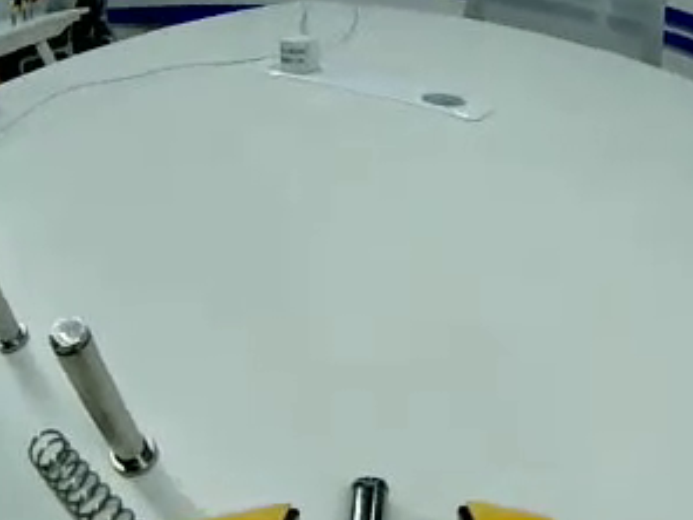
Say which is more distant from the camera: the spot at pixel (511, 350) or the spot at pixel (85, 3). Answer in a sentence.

Checking the spot at pixel (511, 350) against the spot at pixel (85, 3), the farther from the camera turns out to be the spot at pixel (85, 3).

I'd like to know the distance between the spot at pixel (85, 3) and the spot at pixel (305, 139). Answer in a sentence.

In the real scene, the spot at pixel (85, 3) and the spot at pixel (305, 139) are separated by 247.0 centimeters, point to point.

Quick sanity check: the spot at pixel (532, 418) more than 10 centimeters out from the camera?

Yes

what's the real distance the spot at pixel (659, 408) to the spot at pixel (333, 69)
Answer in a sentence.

The spot at pixel (659, 408) and the spot at pixel (333, 69) sit about 47.4 centimeters from each other.

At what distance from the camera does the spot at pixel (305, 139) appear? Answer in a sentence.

The picture puts the spot at pixel (305, 139) at a depth of 35.1 centimeters.

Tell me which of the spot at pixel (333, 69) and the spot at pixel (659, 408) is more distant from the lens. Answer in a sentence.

Looking at the spot at pixel (333, 69) and the spot at pixel (659, 408), the one further back is the spot at pixel (333, 69).

